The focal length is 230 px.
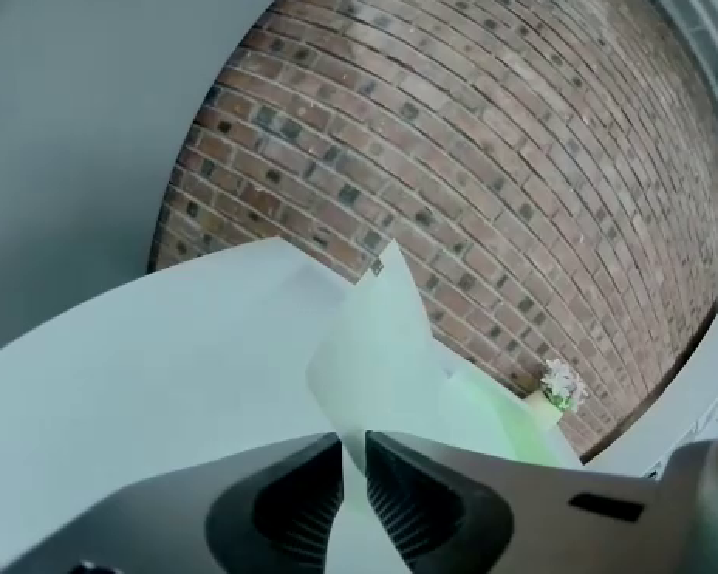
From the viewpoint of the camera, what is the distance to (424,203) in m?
0.53

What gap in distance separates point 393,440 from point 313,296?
13.36 inches

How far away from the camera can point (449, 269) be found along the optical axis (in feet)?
1.86

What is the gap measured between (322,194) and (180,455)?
1.773ft

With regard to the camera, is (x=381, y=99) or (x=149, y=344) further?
(x=381, y=99)

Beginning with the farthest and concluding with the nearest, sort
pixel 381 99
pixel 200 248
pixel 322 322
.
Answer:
pixel 200 248 → pixel 381 99 → pixel 322 322

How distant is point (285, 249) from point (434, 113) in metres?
0.46

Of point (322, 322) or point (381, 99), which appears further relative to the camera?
point (381, 99)

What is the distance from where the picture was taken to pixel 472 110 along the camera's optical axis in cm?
45.1

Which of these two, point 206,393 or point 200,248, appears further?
point 200,248

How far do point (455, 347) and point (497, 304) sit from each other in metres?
0.17

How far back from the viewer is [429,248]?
0.56m

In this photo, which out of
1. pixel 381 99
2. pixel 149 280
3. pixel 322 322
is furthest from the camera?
pixel 381 99

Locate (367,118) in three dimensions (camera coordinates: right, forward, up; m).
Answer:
(0.018, 0.479, 0.384)

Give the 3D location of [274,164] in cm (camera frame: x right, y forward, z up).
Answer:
(-20.0, 52.1, 29.7)

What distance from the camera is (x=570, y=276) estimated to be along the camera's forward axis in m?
0.54

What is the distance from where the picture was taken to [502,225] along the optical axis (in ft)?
1.71

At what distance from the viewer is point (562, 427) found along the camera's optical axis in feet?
2.35

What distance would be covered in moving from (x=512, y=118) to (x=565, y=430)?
1228 mm

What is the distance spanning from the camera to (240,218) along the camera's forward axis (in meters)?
0.56

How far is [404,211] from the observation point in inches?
21.08

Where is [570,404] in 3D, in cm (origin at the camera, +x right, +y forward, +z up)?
(65.2, 50.9, -34.1)

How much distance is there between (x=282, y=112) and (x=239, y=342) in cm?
54.2
